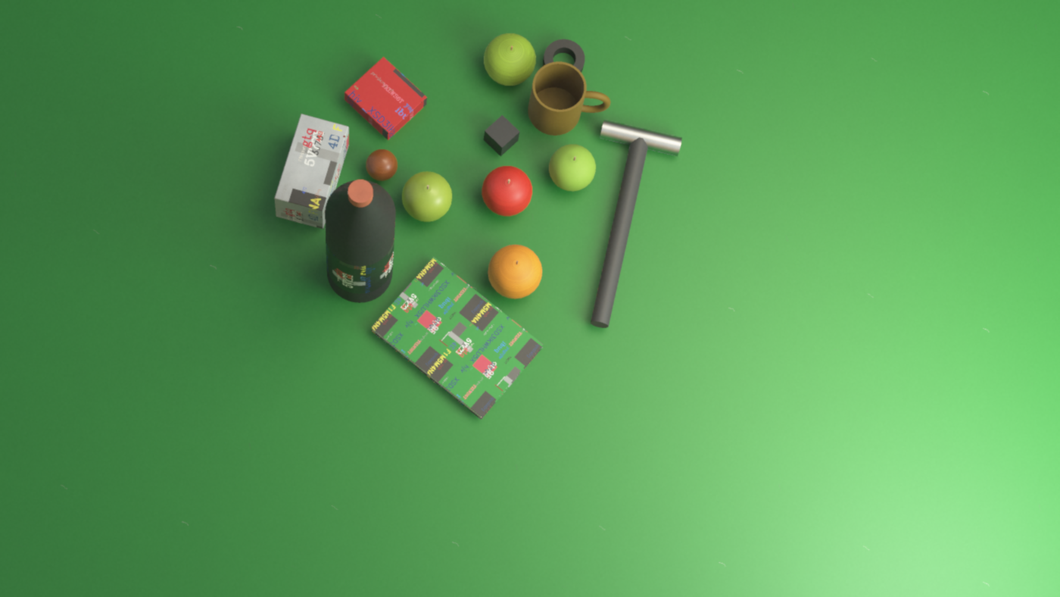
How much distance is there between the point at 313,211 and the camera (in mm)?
2994

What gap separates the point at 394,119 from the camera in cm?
307.7

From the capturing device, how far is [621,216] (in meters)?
3.06

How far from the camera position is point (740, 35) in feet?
10.45

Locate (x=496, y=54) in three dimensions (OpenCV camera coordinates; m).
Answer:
(-0.046, -0.332, 3.082)

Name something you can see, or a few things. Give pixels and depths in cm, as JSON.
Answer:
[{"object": "mug", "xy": [560, 98], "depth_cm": 313.1}, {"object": "box", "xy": [311, 170], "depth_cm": 299.9}]

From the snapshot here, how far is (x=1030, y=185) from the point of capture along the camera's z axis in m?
3.15

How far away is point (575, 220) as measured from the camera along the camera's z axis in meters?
3.08

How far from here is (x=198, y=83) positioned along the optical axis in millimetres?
3102

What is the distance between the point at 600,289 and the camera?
3.03 meters

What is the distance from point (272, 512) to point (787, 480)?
678mm

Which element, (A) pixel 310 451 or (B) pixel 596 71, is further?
(B) pixel 596 71

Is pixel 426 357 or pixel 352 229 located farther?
pixel 426 357

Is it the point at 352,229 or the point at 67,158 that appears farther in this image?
the point at 67,158

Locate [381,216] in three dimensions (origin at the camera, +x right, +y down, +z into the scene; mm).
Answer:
(-183, -101, 2788)

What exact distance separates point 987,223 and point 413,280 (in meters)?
0.80

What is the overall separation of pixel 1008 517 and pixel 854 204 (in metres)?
0.47

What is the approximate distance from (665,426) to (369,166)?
527mm
